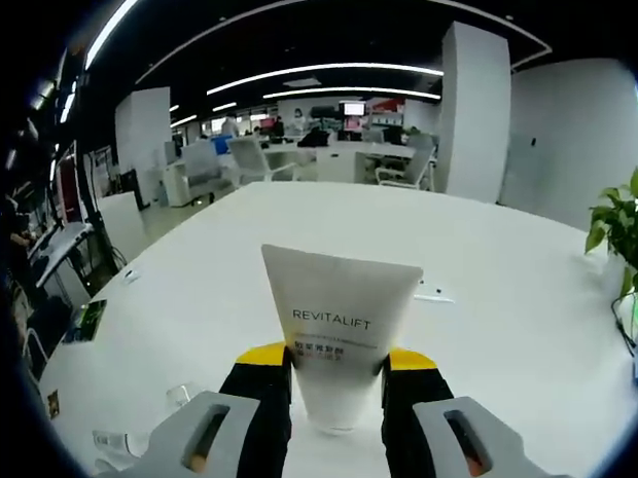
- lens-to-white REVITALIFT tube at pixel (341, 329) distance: 7.7cm
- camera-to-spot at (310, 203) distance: 67.8cm
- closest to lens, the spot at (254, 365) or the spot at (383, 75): the spot at (254, 365)
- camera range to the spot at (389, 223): 52.9cm
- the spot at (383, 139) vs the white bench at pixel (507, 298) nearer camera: the white bench at pixel (507, 298)
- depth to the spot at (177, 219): 245.1cm
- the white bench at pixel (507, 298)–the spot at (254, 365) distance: 40.5cm
